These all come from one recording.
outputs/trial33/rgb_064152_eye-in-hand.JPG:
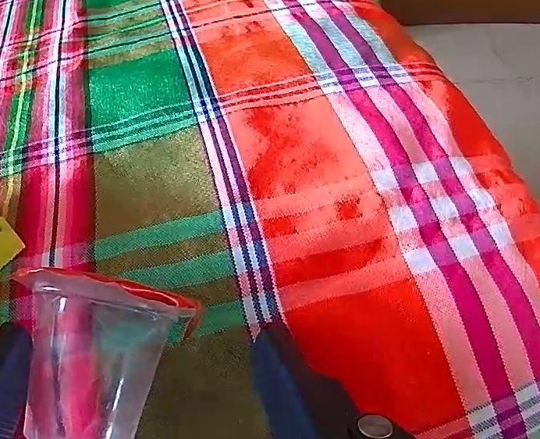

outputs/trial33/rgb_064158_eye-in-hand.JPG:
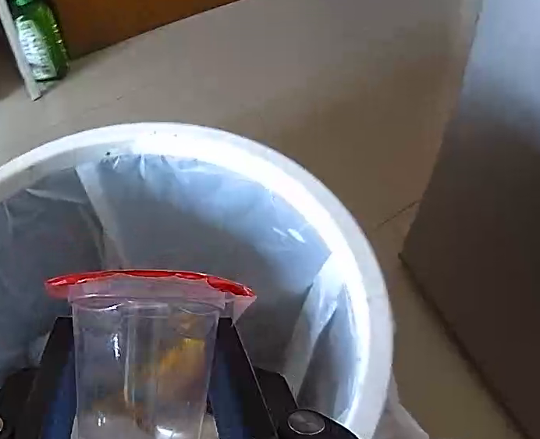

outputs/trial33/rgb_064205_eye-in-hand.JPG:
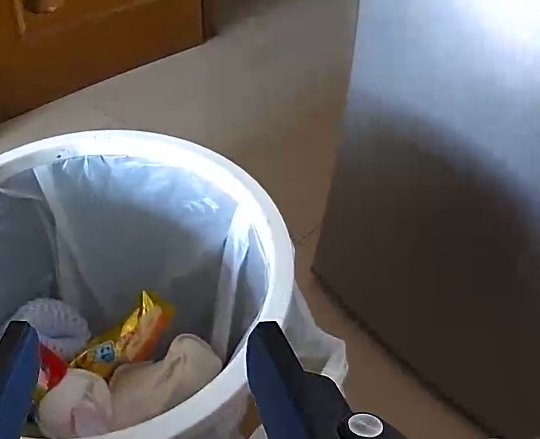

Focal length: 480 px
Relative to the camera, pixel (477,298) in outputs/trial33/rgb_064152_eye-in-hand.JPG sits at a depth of 13.7 centimetres.
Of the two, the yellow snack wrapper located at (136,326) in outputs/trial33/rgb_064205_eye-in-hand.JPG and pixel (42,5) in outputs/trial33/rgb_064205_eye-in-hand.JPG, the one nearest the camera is the yellow snack wrapper located at (136,326) in outputs/trial33/rgb_064205_eye-in-hand.JPG.
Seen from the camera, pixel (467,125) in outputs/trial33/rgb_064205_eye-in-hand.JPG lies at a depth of 48.6 centimetres.
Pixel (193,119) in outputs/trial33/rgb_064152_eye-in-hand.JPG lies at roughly 18.2 centimetres from the camera.
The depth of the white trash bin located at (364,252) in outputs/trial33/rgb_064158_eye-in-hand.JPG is 21.6 centimetres.
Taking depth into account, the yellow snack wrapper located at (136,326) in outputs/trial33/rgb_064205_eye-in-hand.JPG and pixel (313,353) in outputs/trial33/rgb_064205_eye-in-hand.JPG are 12.2 centimetres apart.
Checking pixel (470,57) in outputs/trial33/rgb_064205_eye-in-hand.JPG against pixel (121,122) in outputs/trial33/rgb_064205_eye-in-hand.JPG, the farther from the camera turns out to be pixel (121,122) in outputs/trial33/rgb_064205_eye-in-hand.JPG.
